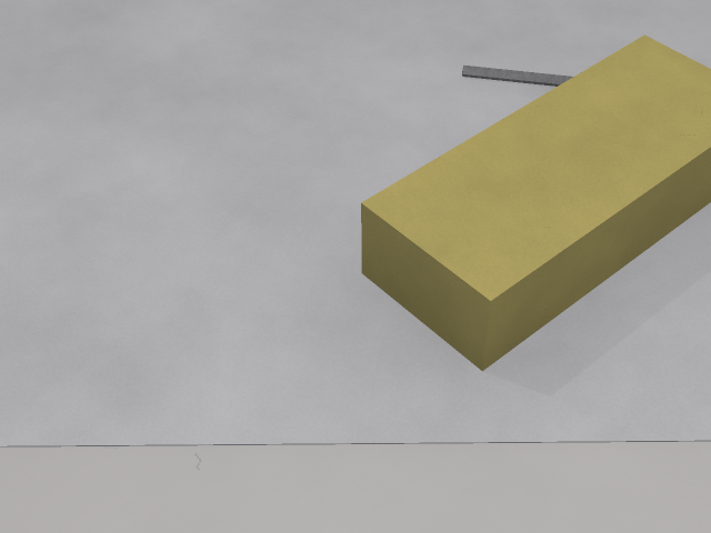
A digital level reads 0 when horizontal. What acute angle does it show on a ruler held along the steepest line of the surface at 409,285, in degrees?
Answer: 90 degrees.
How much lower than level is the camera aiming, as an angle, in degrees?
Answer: 45 degrees.
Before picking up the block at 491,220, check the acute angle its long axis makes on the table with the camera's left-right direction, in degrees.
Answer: 41 degrees.
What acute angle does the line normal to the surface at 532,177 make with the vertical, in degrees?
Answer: 0 degrees.
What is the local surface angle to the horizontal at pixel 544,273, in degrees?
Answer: 90 degrees.
